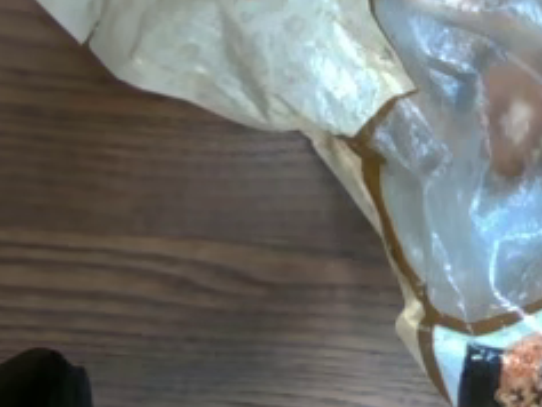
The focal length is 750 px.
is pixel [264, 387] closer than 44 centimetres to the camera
Yes
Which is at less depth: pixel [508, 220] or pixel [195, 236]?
Pixel [508, 220]
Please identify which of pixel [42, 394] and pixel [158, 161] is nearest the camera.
Pixel [42, 394]
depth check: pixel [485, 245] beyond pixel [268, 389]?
No
